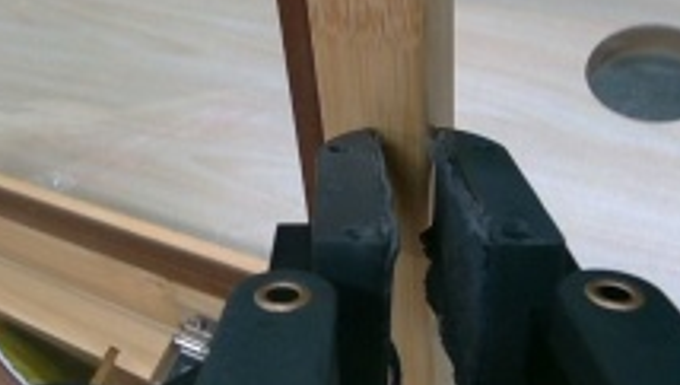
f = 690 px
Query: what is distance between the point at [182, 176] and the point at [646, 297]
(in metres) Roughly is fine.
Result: 0.25
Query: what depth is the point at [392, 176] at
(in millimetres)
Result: 93
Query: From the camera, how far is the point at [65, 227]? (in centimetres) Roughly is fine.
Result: 18
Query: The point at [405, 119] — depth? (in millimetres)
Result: 87
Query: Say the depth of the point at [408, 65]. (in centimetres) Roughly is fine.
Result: 8
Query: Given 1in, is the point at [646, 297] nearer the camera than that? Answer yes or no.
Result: no
